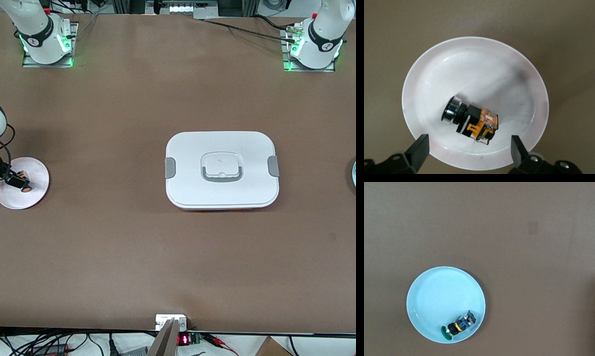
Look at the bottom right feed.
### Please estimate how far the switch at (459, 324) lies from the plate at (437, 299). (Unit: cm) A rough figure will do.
8 centimetres

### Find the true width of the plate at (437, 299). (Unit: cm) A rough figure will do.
19 centimetres

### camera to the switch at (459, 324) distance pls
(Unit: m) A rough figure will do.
0.57 metres

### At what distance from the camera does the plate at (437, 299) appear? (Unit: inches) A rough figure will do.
23 inches

